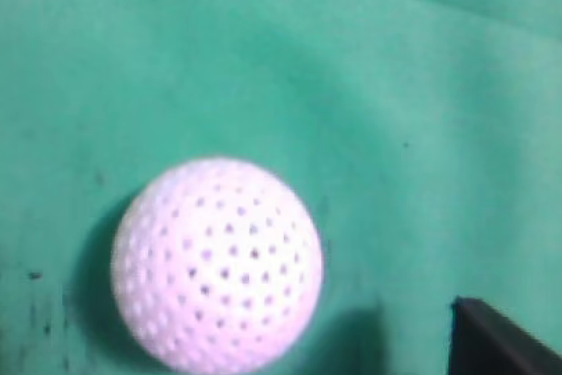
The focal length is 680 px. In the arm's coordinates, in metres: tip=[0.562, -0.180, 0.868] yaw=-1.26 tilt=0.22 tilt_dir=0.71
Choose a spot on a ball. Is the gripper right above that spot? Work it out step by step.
Ball: pixel (216, 266)
Going straight down, the gripper lands at: (216, 290)
Gap right in the image ~ 0.001 m
Gap up in the image ~ 0.005 m
Image right, in the arm's axes = (cos(yaw), sin(yaw)) = (cos(-1.26), sin(-1.26)) = (0.306, -0.952)
Image up, in the arm's axes = (-sin(yaw), cos(yaw)) = (0.952, 0.306)
Move = gap right * image right + gap up * image up = 0.001 * (0.306, -0.952) + 0.005 * (0.952, 0.306) = (0.005, 0.001) m
Goal = tip + move = (0.562, -0.180) + (0.005, 0.001) = (0.567, -0.179) m
Length of the move = sqrt(0.005**2 + 0.001**2) = 0.005 m
Lined up (within 0.02 m)? 0.005 < 0.02, so yes
